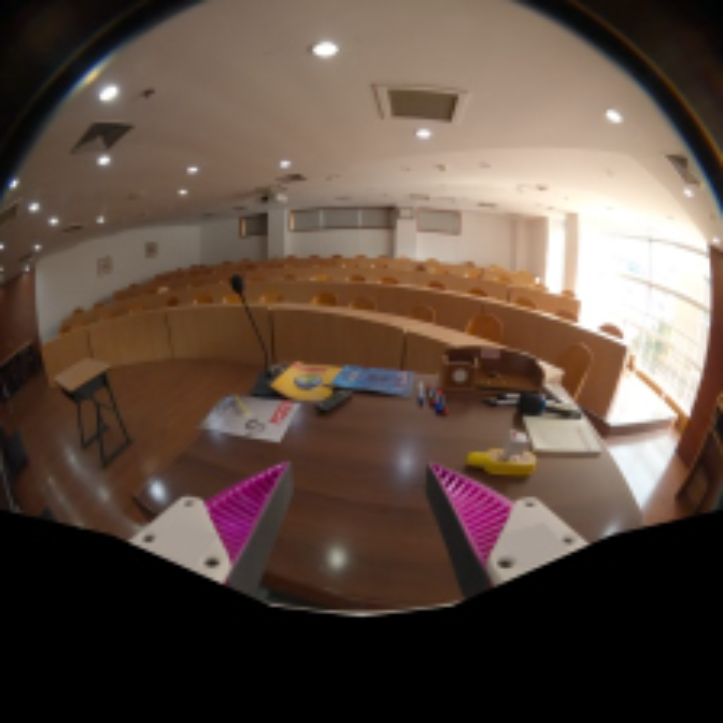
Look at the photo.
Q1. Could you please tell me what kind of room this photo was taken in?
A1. It appears to be a lecture hall with curved rows of seating.

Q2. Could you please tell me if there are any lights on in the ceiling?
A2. Yes, there are several.

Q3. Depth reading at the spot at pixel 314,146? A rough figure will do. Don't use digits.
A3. two hundred four centimetres

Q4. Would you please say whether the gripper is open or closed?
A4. It is open.

